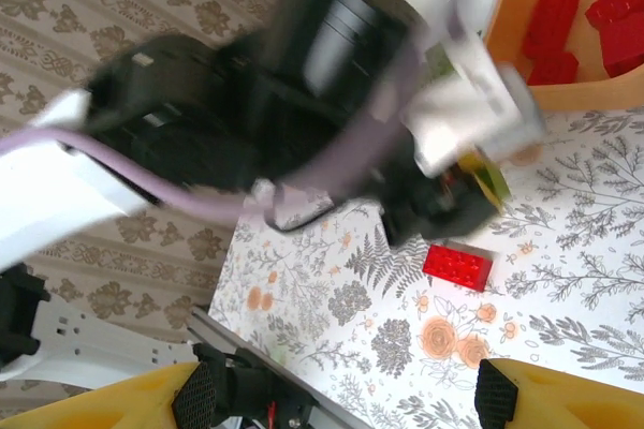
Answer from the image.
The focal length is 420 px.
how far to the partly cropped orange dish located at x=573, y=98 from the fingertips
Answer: 13.7 inches
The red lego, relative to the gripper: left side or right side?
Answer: Right
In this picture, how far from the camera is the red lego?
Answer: 16.0 inches
